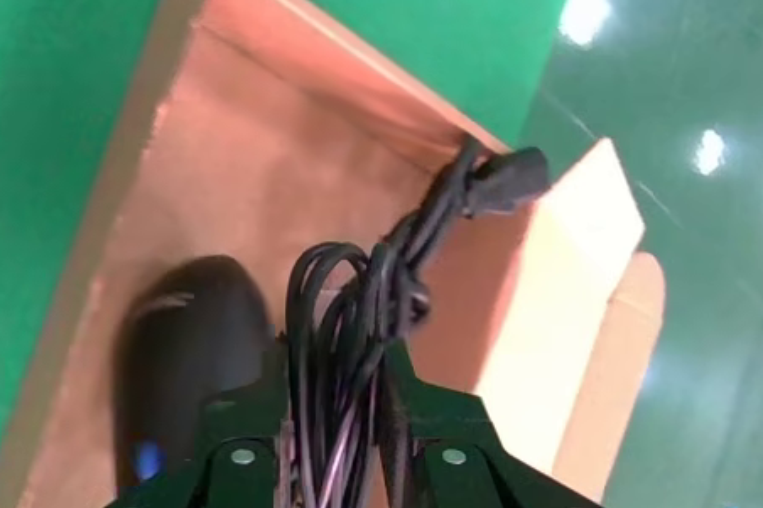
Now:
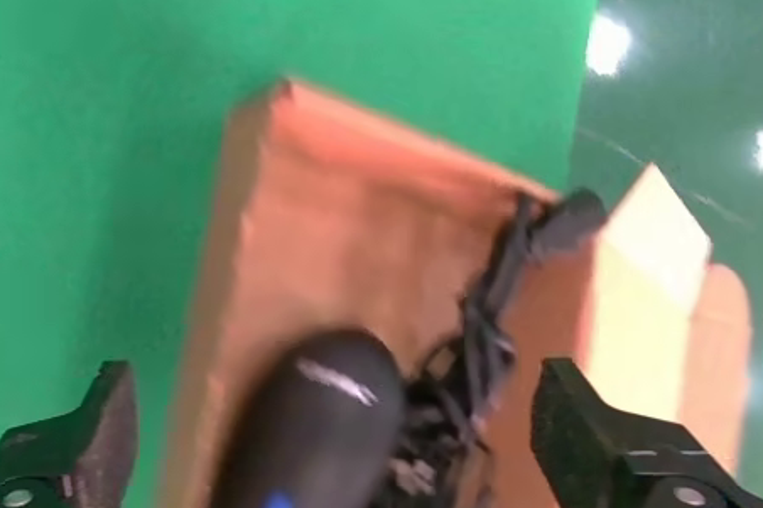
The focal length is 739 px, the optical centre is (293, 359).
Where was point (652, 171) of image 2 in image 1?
[604, 145]
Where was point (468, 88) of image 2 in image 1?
[436, 14]
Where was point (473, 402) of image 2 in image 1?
[370, 353]
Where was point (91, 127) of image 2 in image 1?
out of view
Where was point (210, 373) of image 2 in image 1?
[95, 274]
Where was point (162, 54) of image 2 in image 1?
out of view
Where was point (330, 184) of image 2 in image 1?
[267, 89]
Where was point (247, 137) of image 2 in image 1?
[180, 13]
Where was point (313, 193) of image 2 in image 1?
[247, 94]
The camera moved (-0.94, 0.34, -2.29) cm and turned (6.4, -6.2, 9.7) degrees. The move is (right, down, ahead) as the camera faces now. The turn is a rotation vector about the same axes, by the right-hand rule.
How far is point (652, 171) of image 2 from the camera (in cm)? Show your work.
In image 1: (604, 145)
Lens distortion: small
Corrected for the turn = (604, 145) rotated by (-6.4, 6.2, -9.7) degrees = (656, 167)
Shift in x = 656 − 652 = 4 px, too small to triangulate
Depth ≈ 37.5 cm
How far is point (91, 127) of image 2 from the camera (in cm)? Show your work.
In image 1: out of view, so can't triangulate
Depth ≈ 28.2 cm
